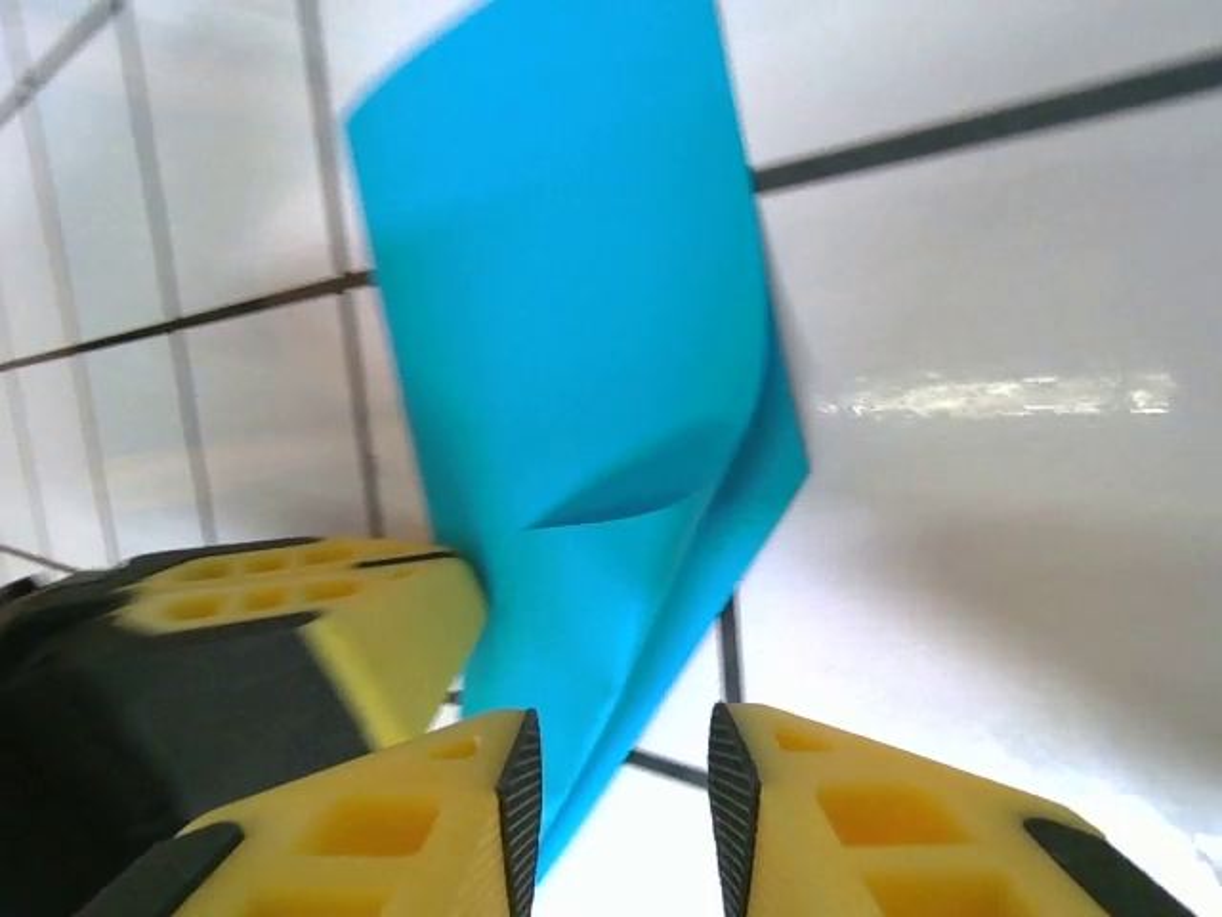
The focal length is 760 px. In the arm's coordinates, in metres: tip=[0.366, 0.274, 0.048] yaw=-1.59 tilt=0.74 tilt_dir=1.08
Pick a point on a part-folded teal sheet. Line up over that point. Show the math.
Part-folded teal sheet: at (554, 172)
Spot straight below the gripper: (774, 648)
Gap right in the picture ≈ -0.043 m
Gap up in the picture ≈ 0.080 m
Picture right, in the arm's axes = (cos(yaw), sin(yaw)) = (cos(-1.59), sin(-1.59)) = (-0.019, -1.000)
Picture up, in the arm's axes = (-sin(yaw), cos(yaw)) = (1.000, -0.019)
Move = gap right × picture right + gap up × picture up = -0.043 × (-0.019, -1.000) + 0.080 × (1.000, -0.019) = (0.081, 0.041) m
Target = tip + move = (0.366, 0.274) + (0.081, 0.041) = (0.447, 0.315) m
Distance to move = √(0.081² + 0.041²) = 0.091 m
Lined up already (within 0.02 m)? 0.091 ≥ 0.02, so no
